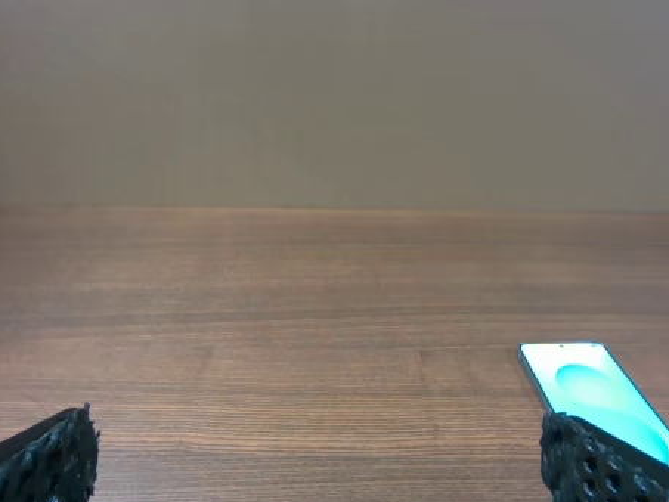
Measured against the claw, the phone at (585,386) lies right.
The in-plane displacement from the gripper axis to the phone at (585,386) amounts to 18.4 centimetres right and 15.4 centimetres down.
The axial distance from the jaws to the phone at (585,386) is 19.8 centimetres.
